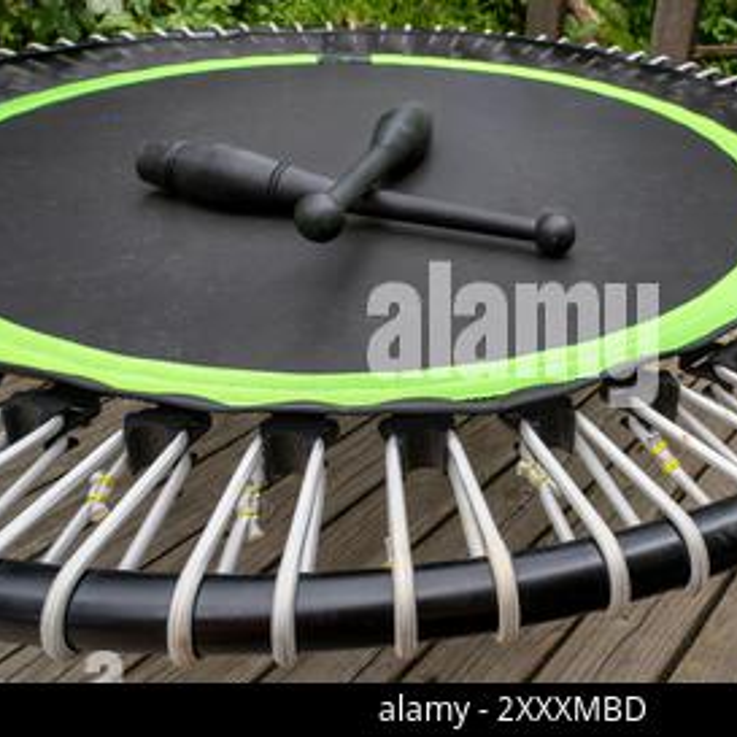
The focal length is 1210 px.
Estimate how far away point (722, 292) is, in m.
1.00
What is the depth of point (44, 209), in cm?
109.5
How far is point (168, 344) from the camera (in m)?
0.91
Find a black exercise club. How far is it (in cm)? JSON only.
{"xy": [295, 184], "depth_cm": 105.8}
